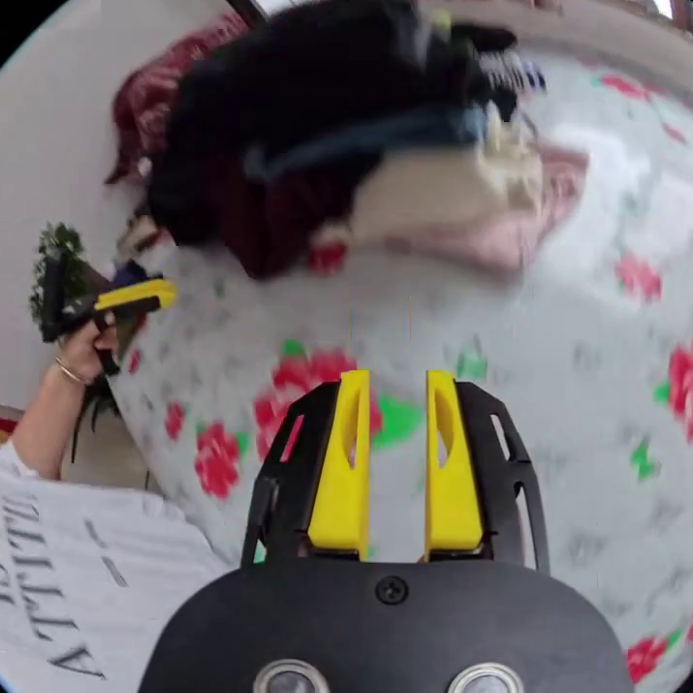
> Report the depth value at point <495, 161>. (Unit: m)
0.176 metres, roughly.
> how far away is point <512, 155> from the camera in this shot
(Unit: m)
Roughly 0.170 metres.
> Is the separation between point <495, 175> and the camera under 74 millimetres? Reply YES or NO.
NO.
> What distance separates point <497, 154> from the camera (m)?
0.171 metres from the camera.
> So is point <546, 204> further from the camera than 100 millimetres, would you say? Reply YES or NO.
YES.
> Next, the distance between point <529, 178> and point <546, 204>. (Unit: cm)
They're about 3.3 centimetres apart.
